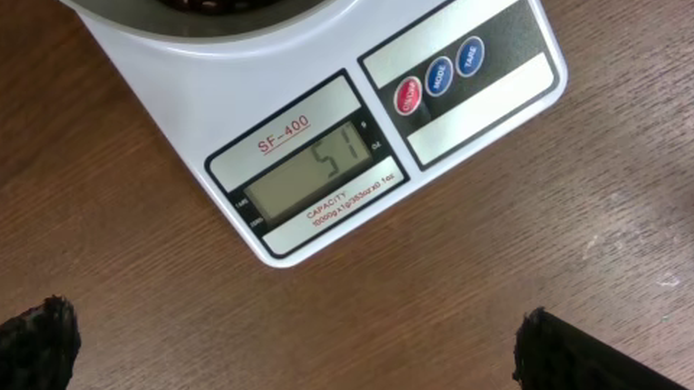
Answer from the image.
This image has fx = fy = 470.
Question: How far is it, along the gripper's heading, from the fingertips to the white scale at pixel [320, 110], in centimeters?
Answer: Something like 10.8 centimeters.

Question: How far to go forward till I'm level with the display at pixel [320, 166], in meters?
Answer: 0.105 meters or so.

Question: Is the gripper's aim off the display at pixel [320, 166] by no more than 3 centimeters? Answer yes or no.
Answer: yes

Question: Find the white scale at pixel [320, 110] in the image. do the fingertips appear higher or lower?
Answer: The fingertips are lower in the image.

